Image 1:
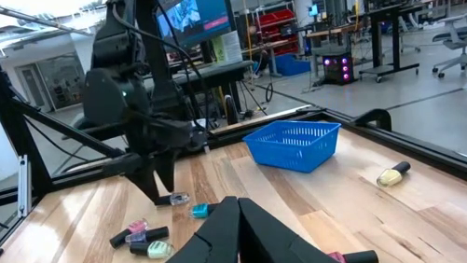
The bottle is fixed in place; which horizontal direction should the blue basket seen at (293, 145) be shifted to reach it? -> left
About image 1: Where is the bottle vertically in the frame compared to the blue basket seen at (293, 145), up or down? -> down
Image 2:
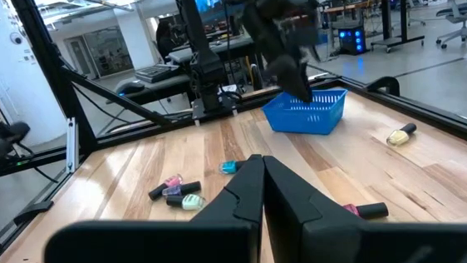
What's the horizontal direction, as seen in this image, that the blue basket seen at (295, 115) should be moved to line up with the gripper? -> left
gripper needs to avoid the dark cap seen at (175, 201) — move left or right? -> right
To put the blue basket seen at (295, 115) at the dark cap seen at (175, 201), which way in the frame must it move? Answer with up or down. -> down
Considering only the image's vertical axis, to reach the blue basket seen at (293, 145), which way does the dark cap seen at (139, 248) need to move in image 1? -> up
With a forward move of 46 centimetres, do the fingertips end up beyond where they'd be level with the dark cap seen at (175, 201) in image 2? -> yes
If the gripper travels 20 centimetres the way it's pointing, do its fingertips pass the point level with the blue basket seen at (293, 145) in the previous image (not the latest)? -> no
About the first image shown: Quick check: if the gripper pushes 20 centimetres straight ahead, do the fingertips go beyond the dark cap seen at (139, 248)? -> no
